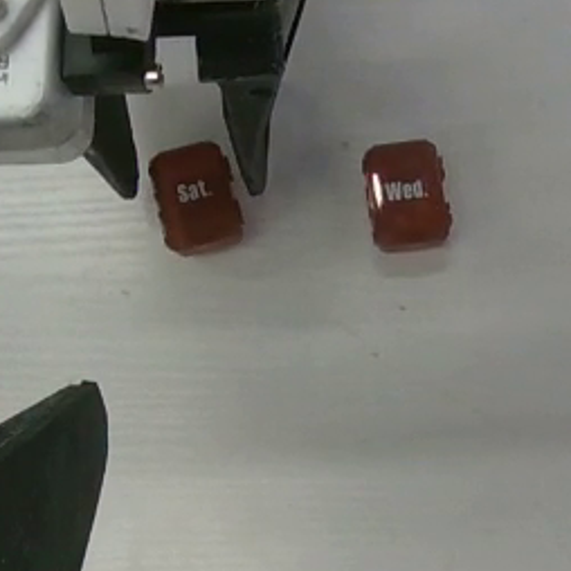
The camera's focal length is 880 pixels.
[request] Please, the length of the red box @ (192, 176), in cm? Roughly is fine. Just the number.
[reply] 4
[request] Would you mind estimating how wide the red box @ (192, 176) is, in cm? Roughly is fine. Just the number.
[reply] 3
